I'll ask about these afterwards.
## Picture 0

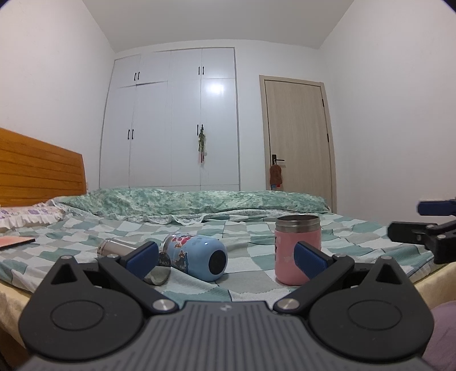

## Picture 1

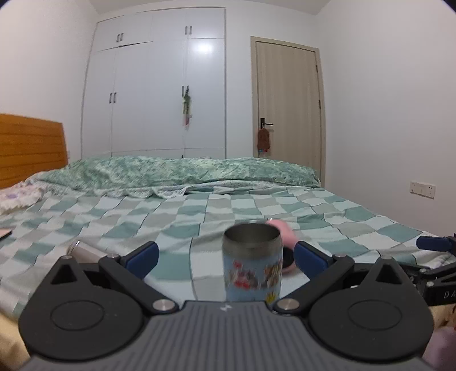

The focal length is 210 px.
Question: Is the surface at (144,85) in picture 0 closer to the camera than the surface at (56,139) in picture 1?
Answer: no

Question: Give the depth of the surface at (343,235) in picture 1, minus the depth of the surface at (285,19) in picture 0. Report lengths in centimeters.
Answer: -155cm

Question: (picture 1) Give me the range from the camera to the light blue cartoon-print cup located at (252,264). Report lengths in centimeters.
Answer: 25cm

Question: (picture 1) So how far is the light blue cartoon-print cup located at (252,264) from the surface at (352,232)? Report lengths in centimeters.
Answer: 43cm

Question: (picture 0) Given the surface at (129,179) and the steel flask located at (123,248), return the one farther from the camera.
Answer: the surface at (129,179)

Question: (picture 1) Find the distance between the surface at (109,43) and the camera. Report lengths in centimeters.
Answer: 192cm

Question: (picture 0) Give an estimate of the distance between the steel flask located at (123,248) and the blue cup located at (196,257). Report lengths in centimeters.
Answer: 15cm

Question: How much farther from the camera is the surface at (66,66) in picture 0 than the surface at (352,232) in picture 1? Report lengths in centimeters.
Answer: 88cm

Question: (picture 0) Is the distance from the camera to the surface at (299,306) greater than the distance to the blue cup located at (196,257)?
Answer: no

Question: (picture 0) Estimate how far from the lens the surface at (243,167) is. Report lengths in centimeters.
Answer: 246cm

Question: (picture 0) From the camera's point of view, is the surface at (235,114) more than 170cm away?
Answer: yes

